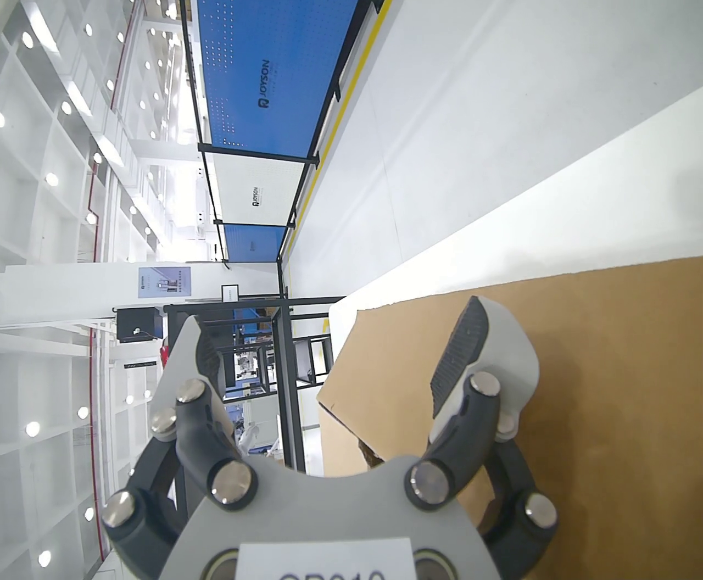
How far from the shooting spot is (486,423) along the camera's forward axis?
0.07 m

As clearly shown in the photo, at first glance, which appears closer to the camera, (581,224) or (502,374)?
(502,374)

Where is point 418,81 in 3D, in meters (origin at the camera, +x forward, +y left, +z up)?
(1.290, -0.356, 0.990)

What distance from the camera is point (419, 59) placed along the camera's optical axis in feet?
4.17

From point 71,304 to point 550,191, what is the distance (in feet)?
15.94

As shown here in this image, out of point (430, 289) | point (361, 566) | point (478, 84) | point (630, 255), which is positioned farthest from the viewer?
point (478, 84)

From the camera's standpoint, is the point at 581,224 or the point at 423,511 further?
the point at 581,224

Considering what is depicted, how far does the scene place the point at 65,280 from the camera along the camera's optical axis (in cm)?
324.9

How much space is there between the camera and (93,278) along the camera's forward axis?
11.018 ft

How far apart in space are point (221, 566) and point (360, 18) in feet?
7.88

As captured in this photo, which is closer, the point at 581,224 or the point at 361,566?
the point at 361,566

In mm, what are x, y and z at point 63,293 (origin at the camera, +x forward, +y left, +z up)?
(3234, 3686, -184)

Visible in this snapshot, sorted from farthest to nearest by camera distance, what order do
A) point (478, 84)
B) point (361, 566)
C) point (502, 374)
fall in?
point (478, 84) → point (502, 374) → point (361, 566)

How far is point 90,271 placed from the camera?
10.996 feet

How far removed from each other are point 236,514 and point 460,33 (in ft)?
4.97

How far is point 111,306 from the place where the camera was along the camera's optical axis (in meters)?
3.41

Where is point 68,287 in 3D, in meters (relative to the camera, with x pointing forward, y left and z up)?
(3.255, 3.640, -0.106)

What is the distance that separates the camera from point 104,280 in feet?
11.16

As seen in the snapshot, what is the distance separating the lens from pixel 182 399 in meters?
0.07

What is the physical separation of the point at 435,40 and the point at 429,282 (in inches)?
54.96

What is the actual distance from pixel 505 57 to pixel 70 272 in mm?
4868

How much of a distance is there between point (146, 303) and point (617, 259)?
177.17 inches

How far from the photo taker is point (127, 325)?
349.1cm
